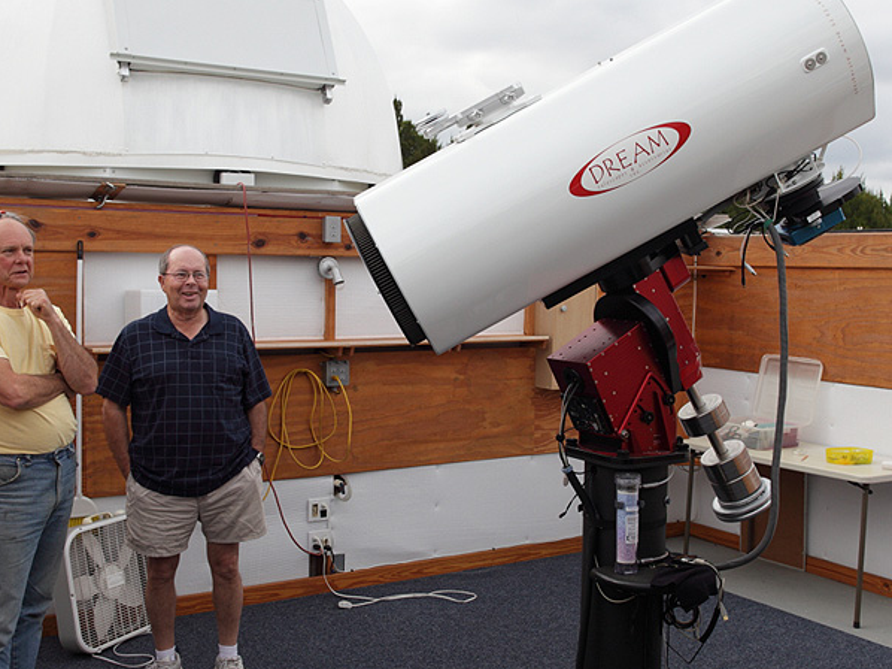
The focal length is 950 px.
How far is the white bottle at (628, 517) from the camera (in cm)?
249.8
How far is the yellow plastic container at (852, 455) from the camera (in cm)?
441.0
